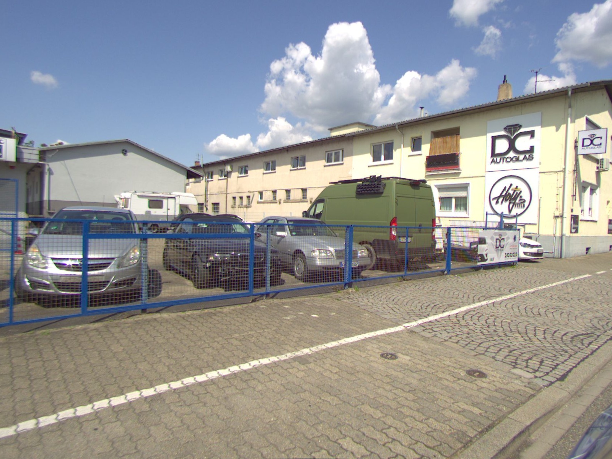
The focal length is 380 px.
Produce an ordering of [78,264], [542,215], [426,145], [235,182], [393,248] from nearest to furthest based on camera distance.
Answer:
1. [78,264]
2. [393,248]
3. [542,215]
4. [426,145]
5. [235,182]

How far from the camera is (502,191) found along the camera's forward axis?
1883cm

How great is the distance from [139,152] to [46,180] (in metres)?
7.10

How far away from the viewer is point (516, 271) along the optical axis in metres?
11.3

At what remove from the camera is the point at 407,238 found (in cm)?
1040

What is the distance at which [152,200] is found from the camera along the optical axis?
26186mm

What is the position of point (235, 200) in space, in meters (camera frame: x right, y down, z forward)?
(-7.36, -2.91, 39.46)

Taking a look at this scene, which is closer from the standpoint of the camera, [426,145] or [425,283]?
[425,283]

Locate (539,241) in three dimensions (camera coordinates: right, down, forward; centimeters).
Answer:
(923, 44, 1497)

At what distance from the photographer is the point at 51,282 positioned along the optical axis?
5.22 m

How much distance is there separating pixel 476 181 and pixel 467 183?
461 millimetres

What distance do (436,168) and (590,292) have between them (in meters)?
14.1

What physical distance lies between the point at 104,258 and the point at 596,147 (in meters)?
19.0

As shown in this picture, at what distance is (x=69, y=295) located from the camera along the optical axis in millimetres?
5271

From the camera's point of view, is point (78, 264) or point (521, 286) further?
point (521, 286)

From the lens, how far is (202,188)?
4516 cm

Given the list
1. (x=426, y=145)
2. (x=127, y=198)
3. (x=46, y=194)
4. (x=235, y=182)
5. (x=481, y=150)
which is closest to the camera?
(x=481, y=150)

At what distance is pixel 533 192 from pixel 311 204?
37.9 feet

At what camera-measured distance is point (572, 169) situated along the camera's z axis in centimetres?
1657

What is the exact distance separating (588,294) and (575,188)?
10.9 meters

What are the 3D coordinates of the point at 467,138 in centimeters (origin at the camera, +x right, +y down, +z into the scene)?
(863, -466, 2016)

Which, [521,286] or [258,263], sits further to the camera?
[521,286]

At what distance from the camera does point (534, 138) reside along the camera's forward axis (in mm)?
17707
